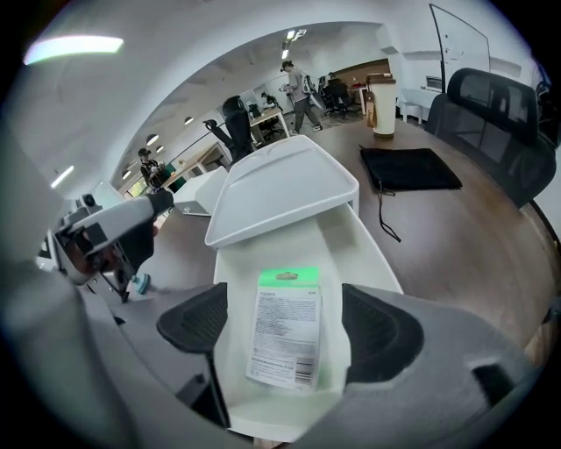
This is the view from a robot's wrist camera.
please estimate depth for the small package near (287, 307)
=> 4.8 inches
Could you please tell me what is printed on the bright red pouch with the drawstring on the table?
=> The pouch is actually black, with no visible print.
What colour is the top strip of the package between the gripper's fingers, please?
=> Bright green.
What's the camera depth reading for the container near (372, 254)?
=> 4.0 inches
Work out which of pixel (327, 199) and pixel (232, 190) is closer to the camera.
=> pixel (327, 199)
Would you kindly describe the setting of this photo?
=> It is a bright indoor workspace, like an office, with tables, chairs and people in the background.
